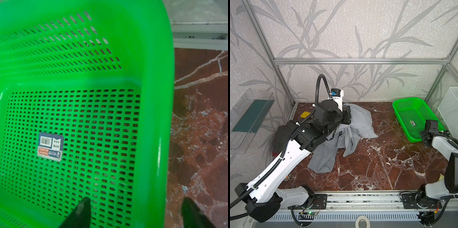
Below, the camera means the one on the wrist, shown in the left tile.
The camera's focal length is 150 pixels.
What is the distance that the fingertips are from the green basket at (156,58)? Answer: about 3.3 in
